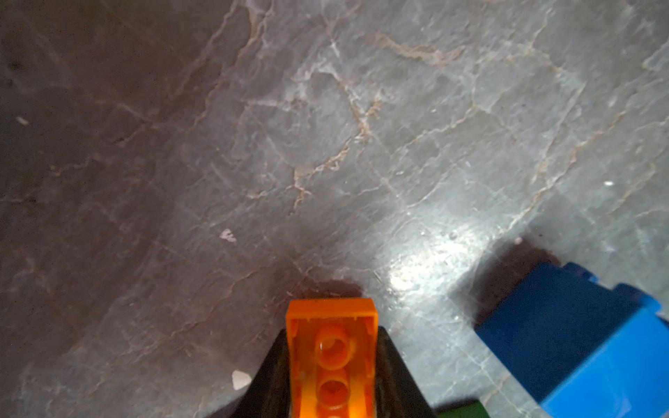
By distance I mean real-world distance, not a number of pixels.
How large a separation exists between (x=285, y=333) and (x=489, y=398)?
3.74 inches

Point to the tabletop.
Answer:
[361,145]

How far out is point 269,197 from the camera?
0.290 feet

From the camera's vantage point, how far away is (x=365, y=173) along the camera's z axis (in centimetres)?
8.8

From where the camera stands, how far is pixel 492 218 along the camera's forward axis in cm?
9.1

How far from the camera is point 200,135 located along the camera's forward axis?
0.278ft

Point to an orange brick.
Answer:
(331, 361)

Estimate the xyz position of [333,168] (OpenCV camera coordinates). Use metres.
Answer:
(0.001, -0.013, 0.087)

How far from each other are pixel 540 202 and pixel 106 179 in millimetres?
163

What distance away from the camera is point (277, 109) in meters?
0.08

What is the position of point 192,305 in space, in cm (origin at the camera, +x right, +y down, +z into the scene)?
(-5.6, 3.7, 9.5)

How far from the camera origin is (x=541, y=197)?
0.09 metres

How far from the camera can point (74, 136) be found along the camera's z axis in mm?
84

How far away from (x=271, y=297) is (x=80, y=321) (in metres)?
0.08

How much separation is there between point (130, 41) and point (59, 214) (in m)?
0.07

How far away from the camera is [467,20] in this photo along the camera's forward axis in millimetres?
80
